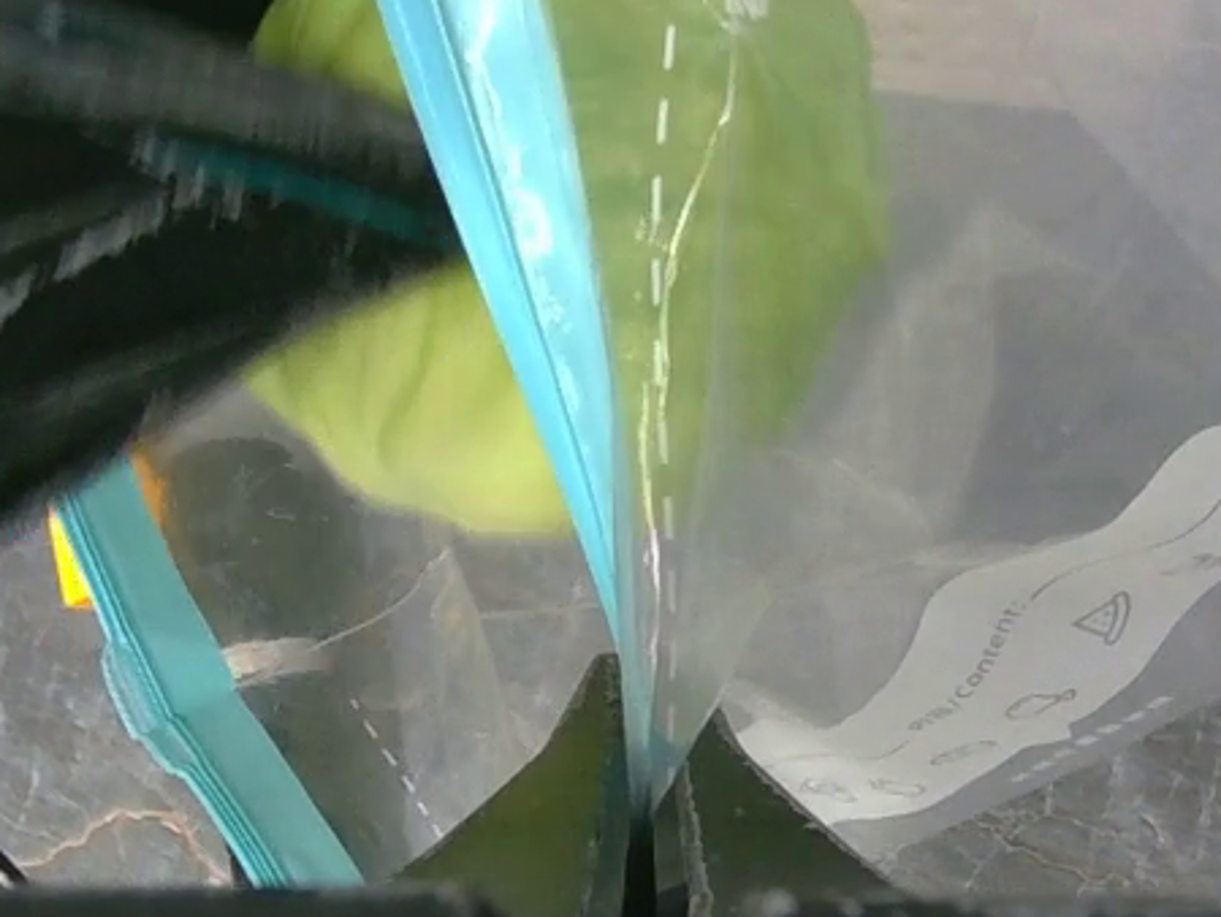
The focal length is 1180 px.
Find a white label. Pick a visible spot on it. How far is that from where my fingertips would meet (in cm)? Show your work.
Where the fingertips would meet: pixel (646, 676), depth ≈ 15.0 cm
White label: pixel (1043, 633), depth ≈ 28.8 cm
Ahead = object depth − fingertip depth = 28.8 − 15.0 = 13.8 cm
Right of the fingertips ≈ 9.6 cm
Down from the fingertips ≈ 0.5 cm
Total distance = √(ahead² + right² + down²) = √(13.8² + 9.6² + 0.5²) = 16.8 cm
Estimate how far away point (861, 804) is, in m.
0.295
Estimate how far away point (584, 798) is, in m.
0.096
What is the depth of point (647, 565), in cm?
10.5
